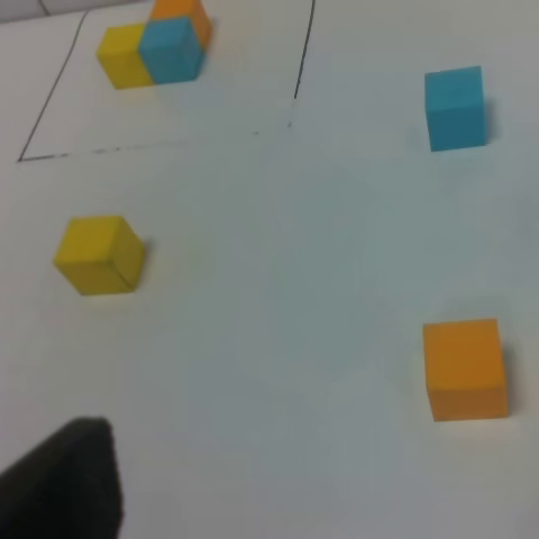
gripper to the orange cube at (463,368): go left or go right? right
Would the hand remain short of the orange cube at (463,368) following a 0.1 meters forward move along its axis? yes
